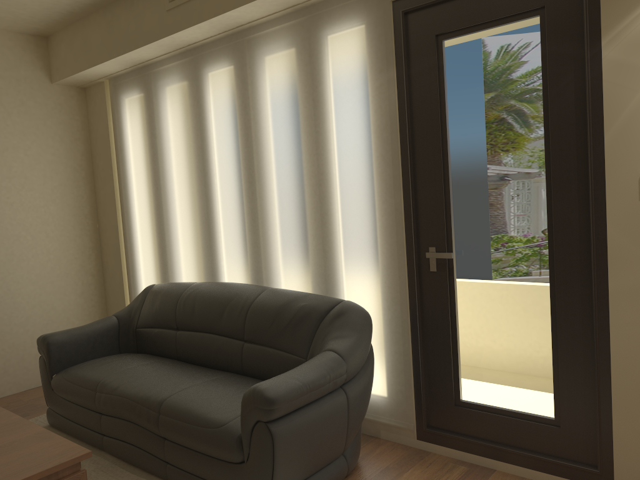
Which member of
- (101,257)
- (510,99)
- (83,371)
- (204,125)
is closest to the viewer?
(510,99)

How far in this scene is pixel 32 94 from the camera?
4.73m

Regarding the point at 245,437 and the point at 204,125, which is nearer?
the point at 245,437

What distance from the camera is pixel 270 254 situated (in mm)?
3713

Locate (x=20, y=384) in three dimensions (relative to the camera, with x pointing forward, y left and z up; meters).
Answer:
(4.65, 2.51, -1.21)

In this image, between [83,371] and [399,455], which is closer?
[399,455]

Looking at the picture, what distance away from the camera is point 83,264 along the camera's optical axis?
16.6 feet

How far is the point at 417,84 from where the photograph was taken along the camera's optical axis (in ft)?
9.62

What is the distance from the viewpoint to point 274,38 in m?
3.50

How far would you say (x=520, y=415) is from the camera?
2.77 m

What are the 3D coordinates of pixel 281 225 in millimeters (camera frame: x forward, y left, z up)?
(3623, 251, 92)

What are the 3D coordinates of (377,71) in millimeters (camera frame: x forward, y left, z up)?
(3036, -313, 923)

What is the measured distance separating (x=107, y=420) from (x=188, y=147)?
6.53 ft

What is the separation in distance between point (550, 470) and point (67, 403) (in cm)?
290

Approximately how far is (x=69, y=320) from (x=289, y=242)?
2.57 m

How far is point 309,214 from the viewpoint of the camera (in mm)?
3459

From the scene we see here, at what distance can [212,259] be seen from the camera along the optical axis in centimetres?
411

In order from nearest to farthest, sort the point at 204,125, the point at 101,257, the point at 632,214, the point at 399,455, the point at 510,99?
1. the point at 632,214
2. the point at 510,99
3. the point at 399,455
4. the point at 204,125
5. the point at 101,257

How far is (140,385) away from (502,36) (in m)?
2.66

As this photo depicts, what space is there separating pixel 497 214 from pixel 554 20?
3.00 feet

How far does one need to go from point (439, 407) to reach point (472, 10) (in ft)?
6.79

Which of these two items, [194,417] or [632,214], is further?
[194,417]

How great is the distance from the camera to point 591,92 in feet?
7.81
